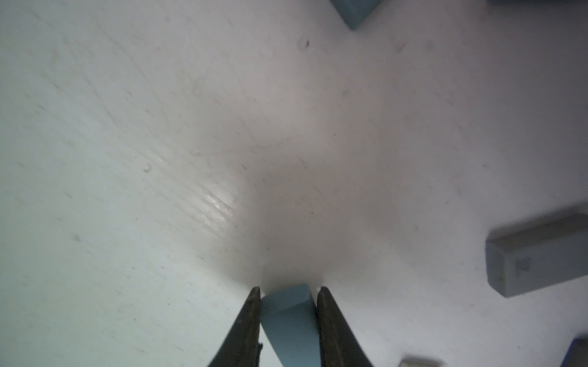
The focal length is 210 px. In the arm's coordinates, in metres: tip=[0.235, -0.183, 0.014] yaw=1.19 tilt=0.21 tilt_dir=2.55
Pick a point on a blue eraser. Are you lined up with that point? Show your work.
Blue eraser: at (288, 317)
Spot straight below the gripper: (291, 297)
Error right in the image ≈ -0.001 m
Error up in the image ≈ -0.003 m
Image right, in the arm's axes = (cos(yaw), sin(yaw)) = (cos(1.19), sin(1.19)) = (0.372, 0.928)
Image up, in the arm's axes = (-sin(yaw), cos(yaw)) = (-0.928, 0.372)
Move = error right * image right + error up * image up = -0.001 * (0.372, 0.928) + (-0.003) * (-0.928, 0.372) = (0.002, -0.002) m
New position = tip + move = (0.235, -0.183) + (0.002, -0.002) = (0.237, -0.185) m
Length of the move = sqrt(0.002^2 + (-0.002)^2) = 0.003 m
Lined up (within 0.02 m)? 0.003 < 0.02, so yes
